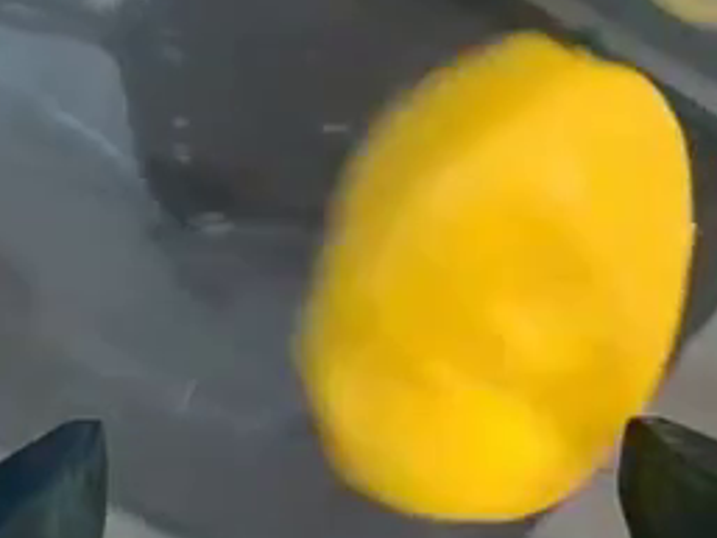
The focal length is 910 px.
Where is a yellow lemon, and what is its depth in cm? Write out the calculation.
Position in the image: (506, 316)
Endpoints: (442, 519), (560, 46)
Apparent span = sqrt((560 - 442)**2 + (519 - 46)**2) = 487 px
Actual span ~ 6.0 cm
Depth = focal length * actual span / apparent span = 910 * 6.0 / 487 = 11.2 cm
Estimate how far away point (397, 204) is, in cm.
10.6
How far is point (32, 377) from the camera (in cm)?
17.2
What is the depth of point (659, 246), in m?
0.108
